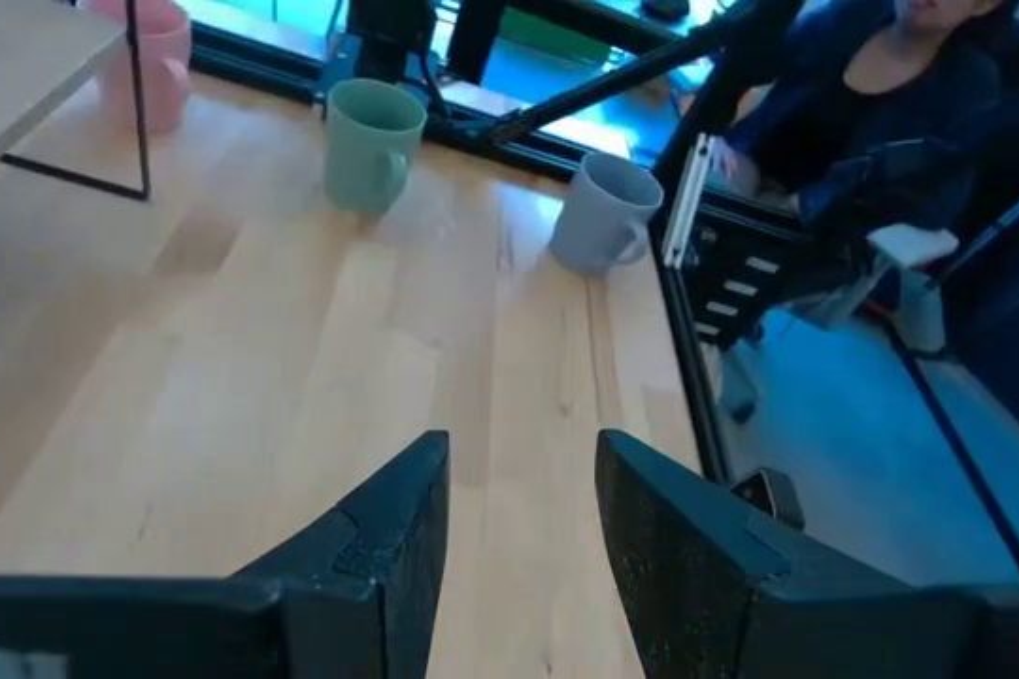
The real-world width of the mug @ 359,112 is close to 3 inches.
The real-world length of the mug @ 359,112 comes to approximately 5 inches.
